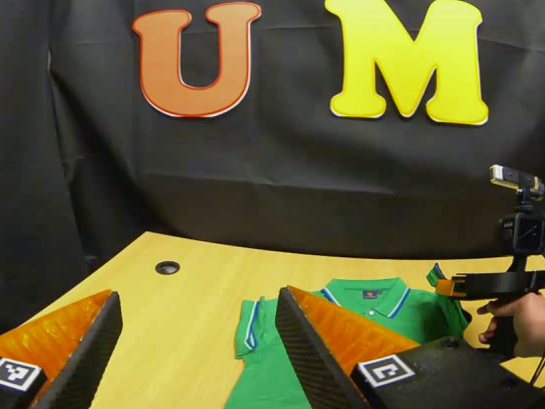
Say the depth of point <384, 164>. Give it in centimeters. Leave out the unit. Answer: 60.8
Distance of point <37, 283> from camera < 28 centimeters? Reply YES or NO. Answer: NO
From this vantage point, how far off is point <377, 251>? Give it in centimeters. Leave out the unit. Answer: 68.6
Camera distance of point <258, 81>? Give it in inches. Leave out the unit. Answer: 23.2
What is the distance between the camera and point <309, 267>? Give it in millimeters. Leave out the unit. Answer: 651
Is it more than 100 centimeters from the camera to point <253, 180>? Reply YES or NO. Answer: NO
